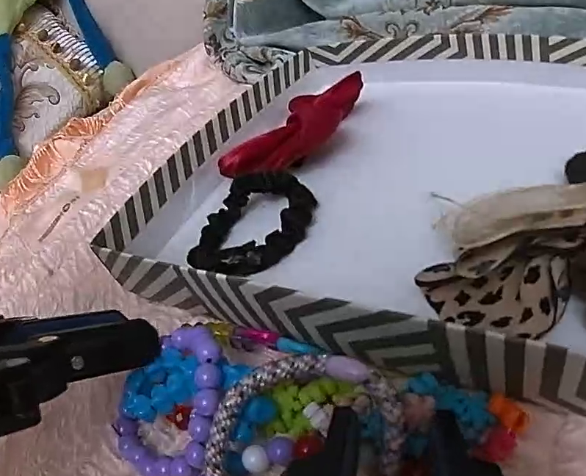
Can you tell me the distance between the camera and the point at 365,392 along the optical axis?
12.7cm

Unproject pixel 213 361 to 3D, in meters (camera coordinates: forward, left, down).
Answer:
(0.147, 0.028, 0.040)

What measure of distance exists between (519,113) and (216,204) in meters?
0.19

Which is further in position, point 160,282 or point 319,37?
point 319,37

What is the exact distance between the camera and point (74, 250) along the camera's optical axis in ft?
0.95

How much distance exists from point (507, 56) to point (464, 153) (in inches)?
3.78

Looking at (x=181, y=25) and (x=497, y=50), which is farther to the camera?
(x=181, y=25)

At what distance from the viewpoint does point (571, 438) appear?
10.0 centimetres

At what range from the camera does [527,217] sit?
0.13m

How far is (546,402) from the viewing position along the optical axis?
0.346 ft

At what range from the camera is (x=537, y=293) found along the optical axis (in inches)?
5.21

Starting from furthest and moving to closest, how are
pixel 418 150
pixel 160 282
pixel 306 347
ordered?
pixel 418 150 → pixel 160 282 → pixel 306 347

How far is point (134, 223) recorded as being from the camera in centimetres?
23.9

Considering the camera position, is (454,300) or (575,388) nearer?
(575,388)

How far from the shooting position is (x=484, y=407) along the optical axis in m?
0.11

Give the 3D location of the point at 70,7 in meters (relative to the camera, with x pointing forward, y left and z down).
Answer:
(0.756, 0.474, -0.477)

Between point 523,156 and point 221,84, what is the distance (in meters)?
0.37

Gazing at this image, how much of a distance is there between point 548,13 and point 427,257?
0.27 meters

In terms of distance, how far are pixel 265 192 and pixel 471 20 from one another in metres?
0.23

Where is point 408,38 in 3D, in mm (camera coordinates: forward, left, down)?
(287, -74, -142)

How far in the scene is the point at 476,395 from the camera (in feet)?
0.39

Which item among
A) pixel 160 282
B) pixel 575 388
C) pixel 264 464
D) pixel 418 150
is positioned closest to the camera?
pixel 575 388
